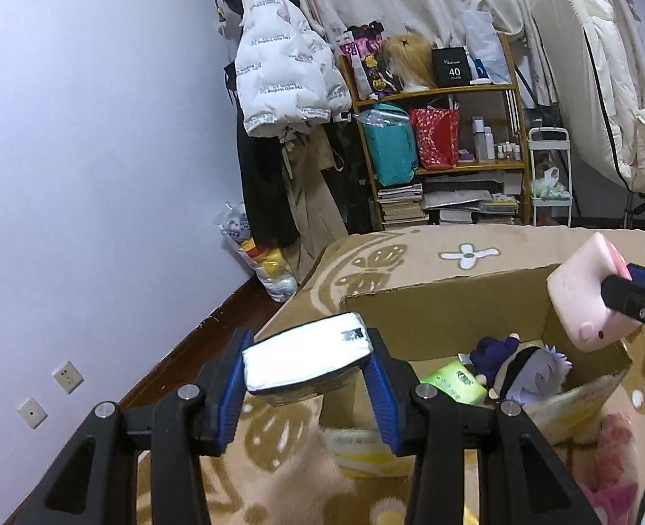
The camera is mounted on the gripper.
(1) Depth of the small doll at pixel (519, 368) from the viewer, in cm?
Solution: ~21.1 centimetres
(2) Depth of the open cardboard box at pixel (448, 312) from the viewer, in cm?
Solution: ~27.2 centimetres
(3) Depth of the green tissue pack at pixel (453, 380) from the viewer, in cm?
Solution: ~24.5 centimetres
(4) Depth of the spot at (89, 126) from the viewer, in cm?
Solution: ~67.5 centimetres
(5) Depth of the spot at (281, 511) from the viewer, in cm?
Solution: ~18.7 centimetres
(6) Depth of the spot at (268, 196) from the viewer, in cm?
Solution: ~108.7 centimetres
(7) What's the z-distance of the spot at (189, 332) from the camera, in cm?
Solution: ~109.5 centimetres
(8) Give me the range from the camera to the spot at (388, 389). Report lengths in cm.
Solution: ~8.1 centimetres
